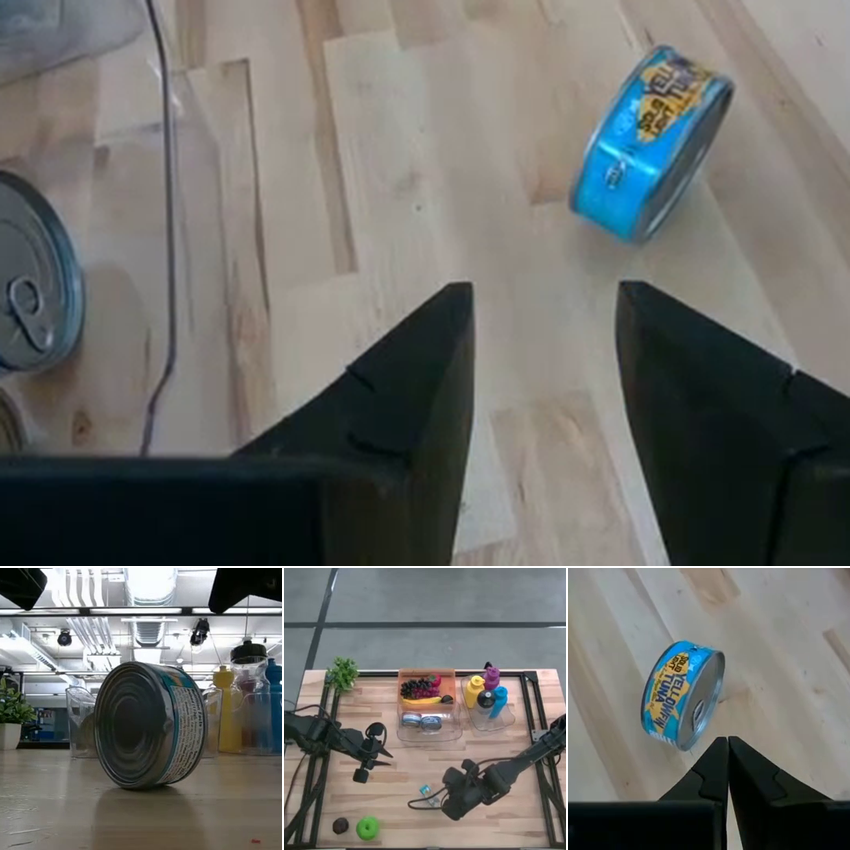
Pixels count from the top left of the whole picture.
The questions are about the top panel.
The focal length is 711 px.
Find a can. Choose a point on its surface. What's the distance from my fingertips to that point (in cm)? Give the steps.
Where the fingertips would meet: at (550, 306), depth ~ 11.0 cm
Can: at (656, 143), depth ~ 27.4 cm
Ahead = object depth - fingertip depth = 27.4 - 11.0 = 16.4 cm
Right of the fingertips ~ 5.6 cm
Down from the fingertips ~ -3.4 cm
Total distance = sqrt(ahead**2 + right**2 + down**2) = sqrt(16.4**2 + 5.6**2 + (-3.4)**2) = 17.7 cm
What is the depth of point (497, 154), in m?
0.37
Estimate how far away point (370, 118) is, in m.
0.39
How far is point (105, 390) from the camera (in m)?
0.31
